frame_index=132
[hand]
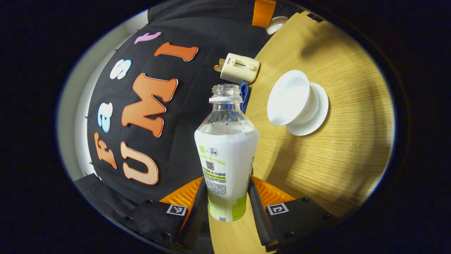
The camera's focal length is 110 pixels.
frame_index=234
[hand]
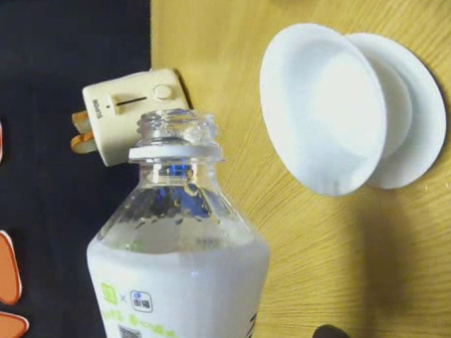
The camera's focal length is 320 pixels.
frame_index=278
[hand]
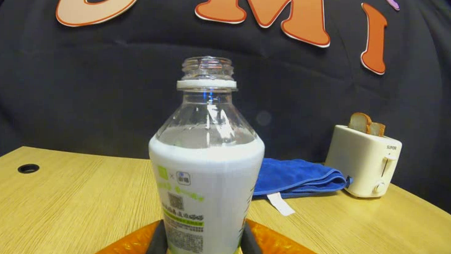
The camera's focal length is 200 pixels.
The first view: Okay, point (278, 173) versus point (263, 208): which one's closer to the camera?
Point (263, 208)

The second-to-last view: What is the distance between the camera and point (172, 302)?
79mm

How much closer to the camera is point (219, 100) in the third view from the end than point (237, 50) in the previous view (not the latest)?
223mm

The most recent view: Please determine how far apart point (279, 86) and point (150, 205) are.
389mm

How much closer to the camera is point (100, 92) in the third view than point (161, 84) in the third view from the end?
132mm

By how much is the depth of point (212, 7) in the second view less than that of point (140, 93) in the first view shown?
134mm

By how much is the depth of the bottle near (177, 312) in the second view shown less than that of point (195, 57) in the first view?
448mm

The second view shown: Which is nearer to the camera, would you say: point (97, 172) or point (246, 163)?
Point (246, 163)

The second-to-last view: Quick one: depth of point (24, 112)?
594mm

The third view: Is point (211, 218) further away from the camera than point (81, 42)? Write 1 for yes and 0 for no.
0

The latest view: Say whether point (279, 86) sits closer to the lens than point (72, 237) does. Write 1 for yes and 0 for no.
0

